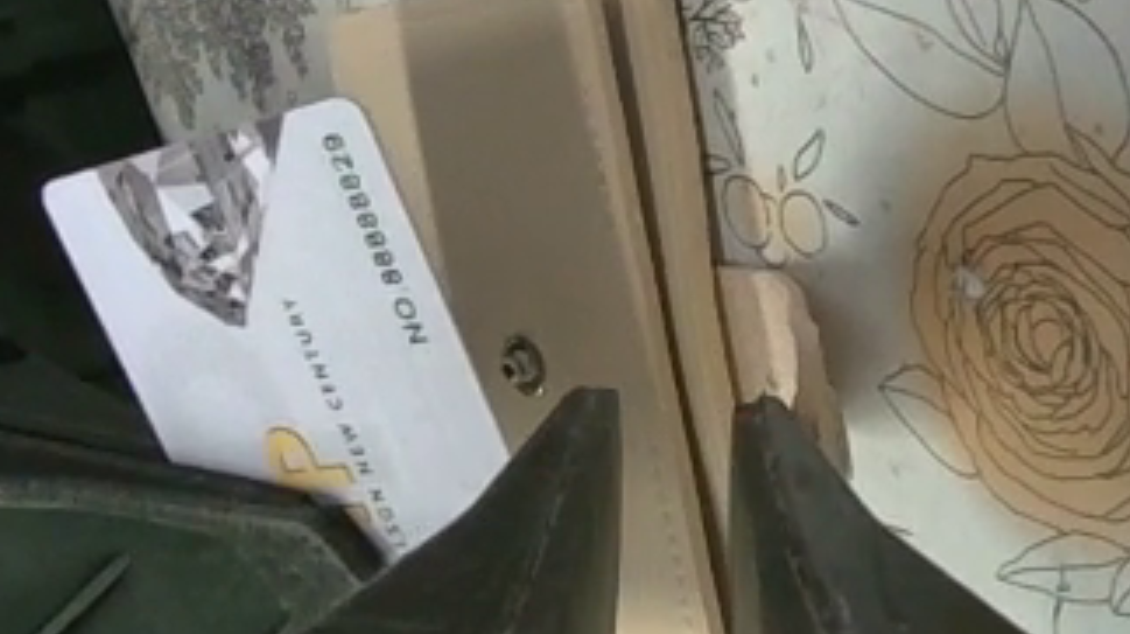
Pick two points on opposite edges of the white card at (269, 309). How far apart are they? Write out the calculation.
Actual span: about 5.0 cm
Edges: (196, 142), (365, 527)
Span in pixels = sqrt((365 - 196)^2 + (527 - 142)^2) = 420 px
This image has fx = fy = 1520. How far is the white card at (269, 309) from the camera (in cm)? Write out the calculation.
Distance from the camera = focal length * actual span / span in pixels = 1520 * 5.0 / 420 = 18.1 cm
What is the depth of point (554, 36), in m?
0.190
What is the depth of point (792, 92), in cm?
17.6
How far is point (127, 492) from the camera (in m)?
0.188
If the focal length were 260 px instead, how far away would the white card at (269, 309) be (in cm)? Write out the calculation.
Distance from the camera = focal length * actual span / span in pixels = 260 * 5.0 / 420 = 3.1 cm
